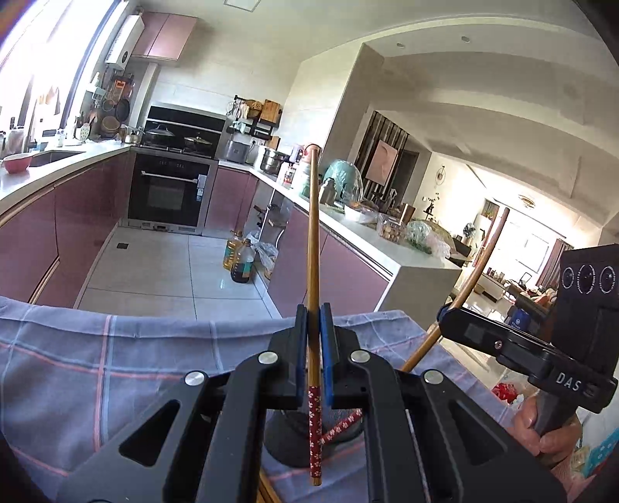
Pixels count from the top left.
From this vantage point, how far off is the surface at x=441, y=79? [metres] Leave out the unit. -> 1.669
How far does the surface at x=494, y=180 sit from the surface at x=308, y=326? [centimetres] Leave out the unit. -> 583.2
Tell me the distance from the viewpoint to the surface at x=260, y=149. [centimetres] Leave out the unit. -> 229.0
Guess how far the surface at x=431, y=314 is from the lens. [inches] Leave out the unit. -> 41.6
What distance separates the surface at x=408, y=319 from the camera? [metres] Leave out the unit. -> 0.585
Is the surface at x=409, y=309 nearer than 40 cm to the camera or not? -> No.
